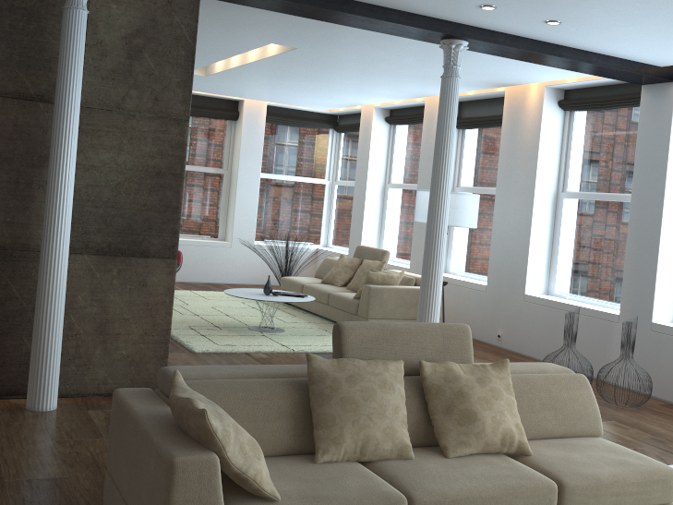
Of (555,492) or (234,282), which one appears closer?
(555,492)

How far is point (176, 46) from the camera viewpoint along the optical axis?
19.0 feet

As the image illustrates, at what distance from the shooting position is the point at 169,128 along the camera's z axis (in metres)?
5.83

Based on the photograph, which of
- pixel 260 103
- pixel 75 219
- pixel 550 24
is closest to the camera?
pixel 75 219

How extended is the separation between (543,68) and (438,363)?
4.76 metres

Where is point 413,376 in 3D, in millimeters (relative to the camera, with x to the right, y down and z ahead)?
(383, 617, 4132)

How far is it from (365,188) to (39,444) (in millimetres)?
8445

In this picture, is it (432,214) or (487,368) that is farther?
(432,214)

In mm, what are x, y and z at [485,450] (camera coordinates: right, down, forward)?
(704, 938, 3927)

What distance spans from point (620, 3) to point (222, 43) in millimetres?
4193

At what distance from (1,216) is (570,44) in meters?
4.62

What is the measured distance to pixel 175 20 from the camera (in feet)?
18.9

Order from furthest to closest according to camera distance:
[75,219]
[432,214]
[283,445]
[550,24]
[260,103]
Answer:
1. [260,103]
2. [432,214]
3. [550,24]
4. [75,219]
5. [283,445]

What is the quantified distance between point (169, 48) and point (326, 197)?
28.3 ft

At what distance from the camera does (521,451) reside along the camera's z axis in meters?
3.99

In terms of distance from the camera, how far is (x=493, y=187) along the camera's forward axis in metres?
10.3

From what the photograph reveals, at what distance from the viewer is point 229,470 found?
9.95 ft

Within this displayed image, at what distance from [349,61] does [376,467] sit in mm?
5730

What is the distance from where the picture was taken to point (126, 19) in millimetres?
5616

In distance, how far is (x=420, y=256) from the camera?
11106 millimetres

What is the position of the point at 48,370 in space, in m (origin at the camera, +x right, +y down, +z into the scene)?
(-1.86, 0.76, 5.33)

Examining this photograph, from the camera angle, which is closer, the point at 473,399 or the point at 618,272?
the point at 473,399

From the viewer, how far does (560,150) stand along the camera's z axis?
30.2ft
